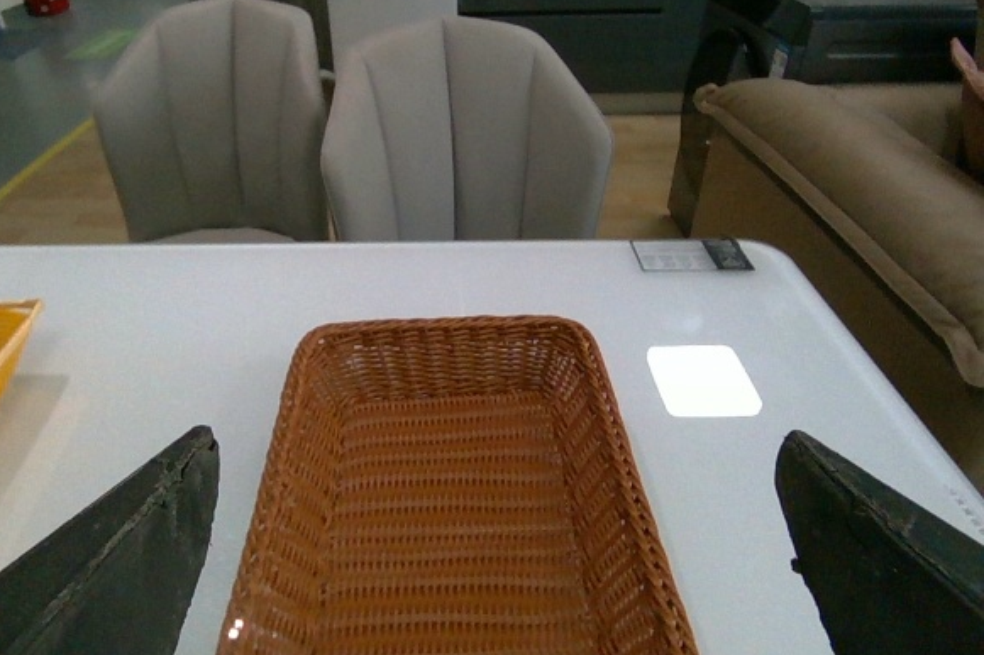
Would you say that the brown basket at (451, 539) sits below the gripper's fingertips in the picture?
yes
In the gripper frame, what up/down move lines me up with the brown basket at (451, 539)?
down 30.5 cm
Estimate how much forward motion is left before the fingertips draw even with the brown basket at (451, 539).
approx. 24.0 cm
